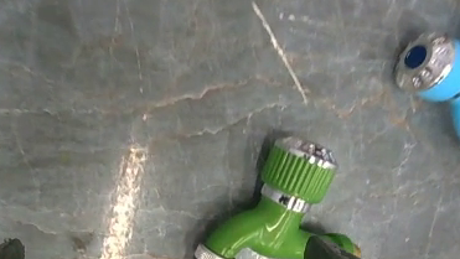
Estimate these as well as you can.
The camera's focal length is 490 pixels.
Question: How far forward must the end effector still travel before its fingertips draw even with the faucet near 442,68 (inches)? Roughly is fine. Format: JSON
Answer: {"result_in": 6}

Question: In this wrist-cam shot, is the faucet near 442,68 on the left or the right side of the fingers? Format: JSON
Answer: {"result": "right"}

